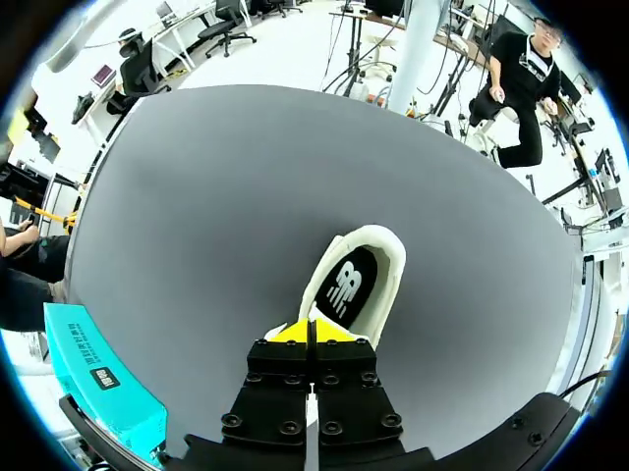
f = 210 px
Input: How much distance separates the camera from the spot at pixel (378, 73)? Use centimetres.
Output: 131.9 cm.
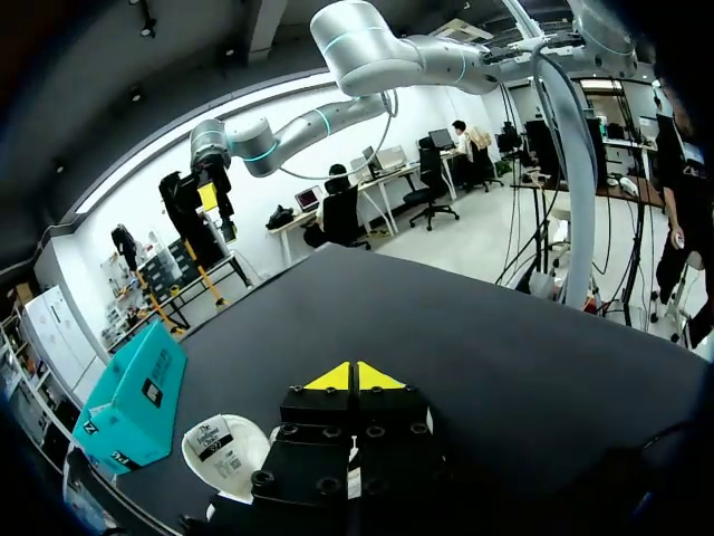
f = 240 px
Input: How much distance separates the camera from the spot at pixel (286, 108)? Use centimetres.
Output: 268.1 cm.
